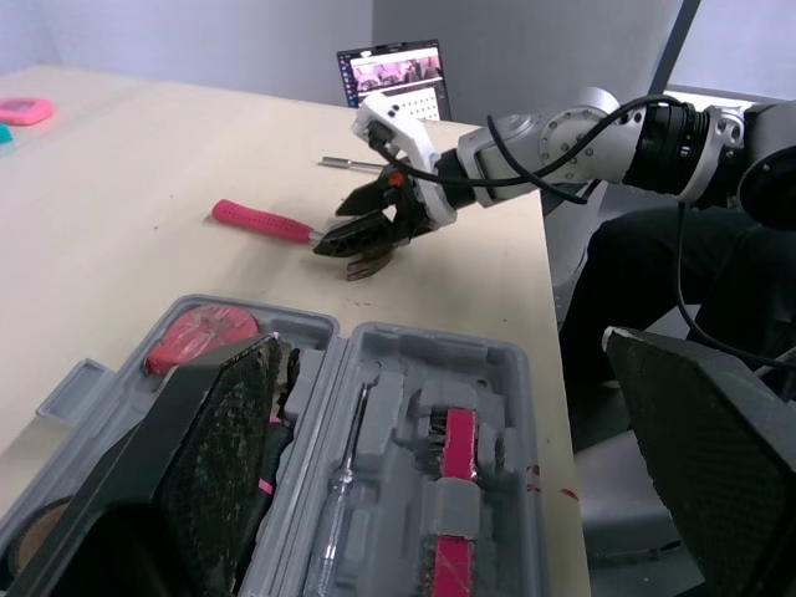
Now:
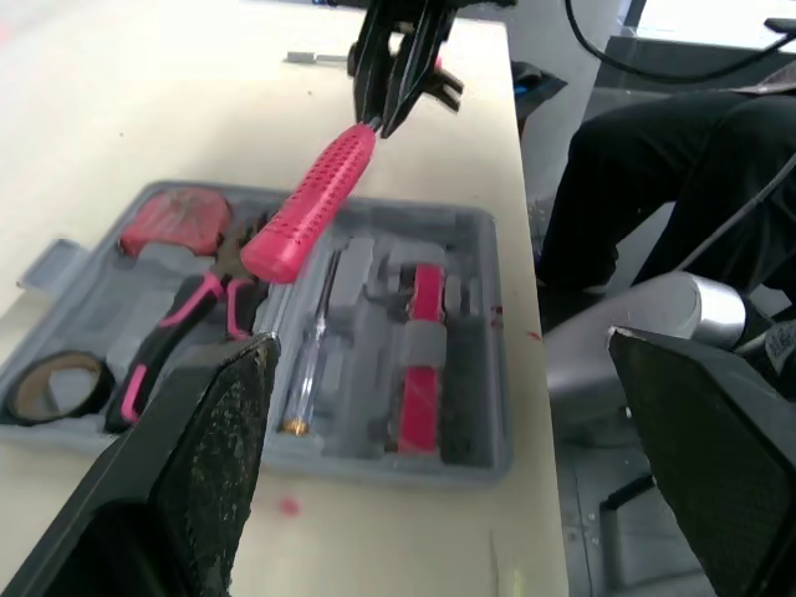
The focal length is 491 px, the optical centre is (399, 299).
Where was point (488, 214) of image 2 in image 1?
[520, 350]
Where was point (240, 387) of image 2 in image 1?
on the gripper
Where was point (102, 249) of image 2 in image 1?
[128, 370]
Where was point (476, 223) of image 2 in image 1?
[509, 359]
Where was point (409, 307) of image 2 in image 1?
[440, 460]
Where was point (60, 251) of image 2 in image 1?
[85, 374]
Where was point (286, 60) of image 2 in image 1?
[321, 163]
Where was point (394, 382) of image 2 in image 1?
[424, 551]
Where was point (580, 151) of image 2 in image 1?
[599, 251]
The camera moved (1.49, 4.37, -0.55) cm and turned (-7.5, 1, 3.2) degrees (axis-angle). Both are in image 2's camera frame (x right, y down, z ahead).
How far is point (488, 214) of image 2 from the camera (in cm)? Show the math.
Match in image 1: (520, 350)
Lens distortion: small
With the camera's turn undone = (520, 350) rotated by (7.5, -1, -3.2) degrees = (511, 279)
Disparity in y = 279 - 214 = 65 px
Pixels from centre = 279 - 299 = -20 px
Depth = (focal length * move down - pixels from centre * move ahead) / disparity = (491 * 4.37 - (-20) * (-0.55)) / 65 = (2145.67 - 11) / 65 = 2134.67 / 65 = 32.8 cm
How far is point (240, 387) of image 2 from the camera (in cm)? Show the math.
Match in image 1: it moves with the camera, so can't triangulate
Depth: about 7.9 cm
